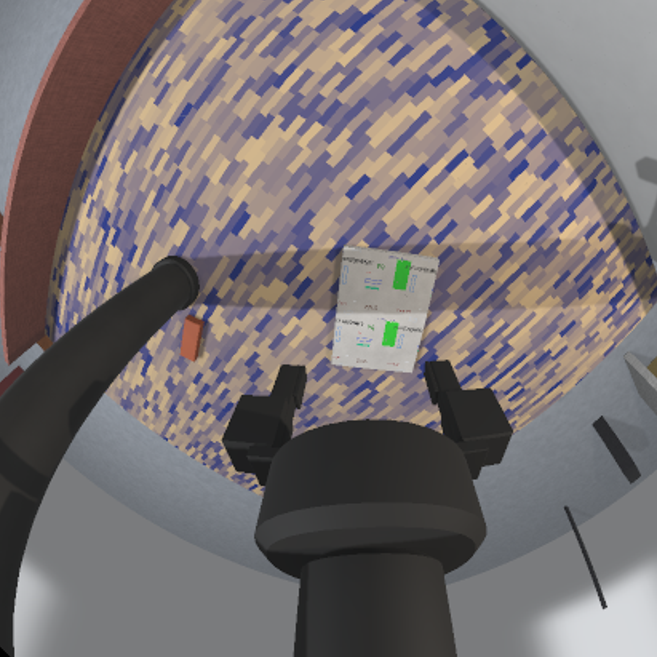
Quick one: depth of the book at x=381, y=307, in millimeters? A rough figure will do.
~447 mm
Distance from the book at x=381, y=307 to the block at x=191, y=338, in millimeters? A rough figure will do.
~325 mm
From point x=163, y=221, how far is point x=595, y=350, in millimeters? A rough figure will do.
~813 mm
